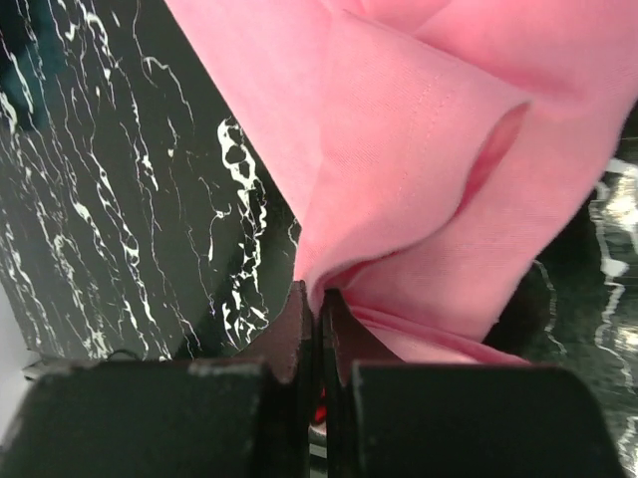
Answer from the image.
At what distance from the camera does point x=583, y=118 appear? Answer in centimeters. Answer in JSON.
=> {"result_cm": 12.8}
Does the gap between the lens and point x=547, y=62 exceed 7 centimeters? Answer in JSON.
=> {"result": true}
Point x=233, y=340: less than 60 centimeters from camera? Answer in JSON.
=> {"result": true}
